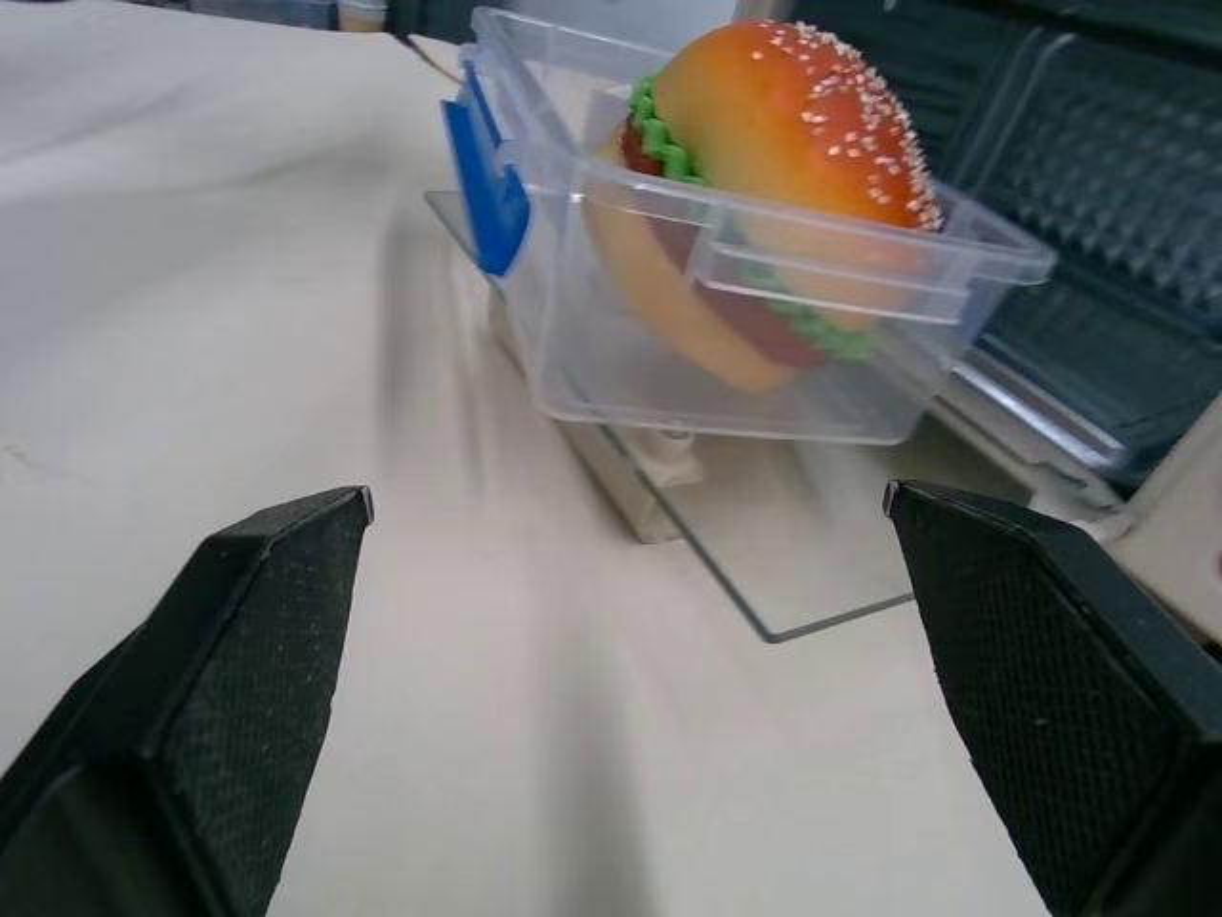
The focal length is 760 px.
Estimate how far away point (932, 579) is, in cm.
9.0
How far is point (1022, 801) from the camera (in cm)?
7.1
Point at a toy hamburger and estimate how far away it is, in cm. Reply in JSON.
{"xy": [770, 113], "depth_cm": 18.6}
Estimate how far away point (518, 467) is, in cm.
23.7
